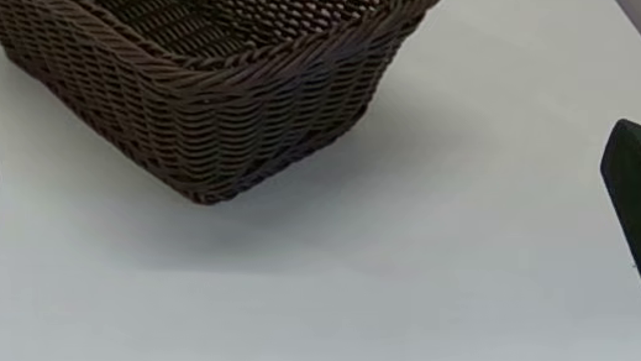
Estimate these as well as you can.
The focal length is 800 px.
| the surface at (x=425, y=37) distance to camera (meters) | 0.574 |
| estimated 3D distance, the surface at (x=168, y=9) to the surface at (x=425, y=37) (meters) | 0.186 |
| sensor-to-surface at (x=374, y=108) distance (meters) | 0.501 |
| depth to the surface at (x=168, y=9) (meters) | 0.577 |
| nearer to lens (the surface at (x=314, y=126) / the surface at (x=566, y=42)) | surface at (x=314, y=126) |
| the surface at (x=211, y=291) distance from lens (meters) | 0.375 |
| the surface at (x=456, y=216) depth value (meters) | 0.428 |
